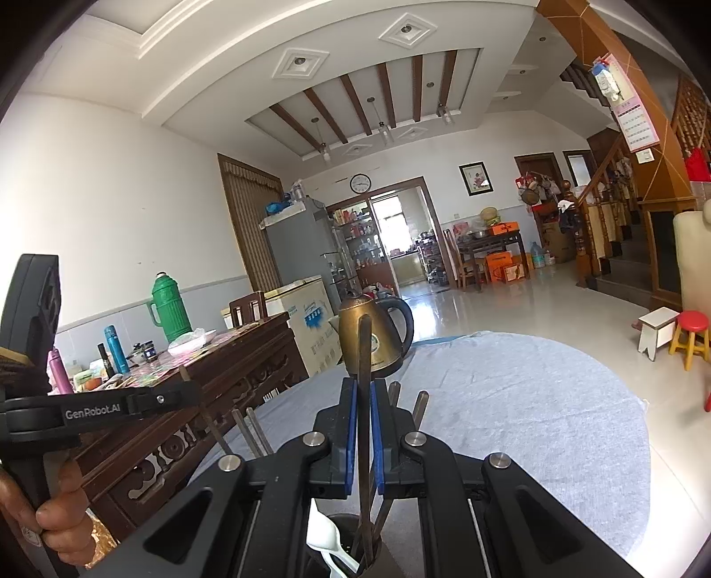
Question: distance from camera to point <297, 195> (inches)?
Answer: 117.1 in.

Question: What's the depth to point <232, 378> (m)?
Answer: 0.709 m.

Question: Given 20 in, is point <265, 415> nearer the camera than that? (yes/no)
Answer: No.

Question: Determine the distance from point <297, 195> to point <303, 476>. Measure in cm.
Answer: 332.9 cm.

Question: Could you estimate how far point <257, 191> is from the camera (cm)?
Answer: 313.7 cm.

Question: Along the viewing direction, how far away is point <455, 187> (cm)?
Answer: 418.1 cm.

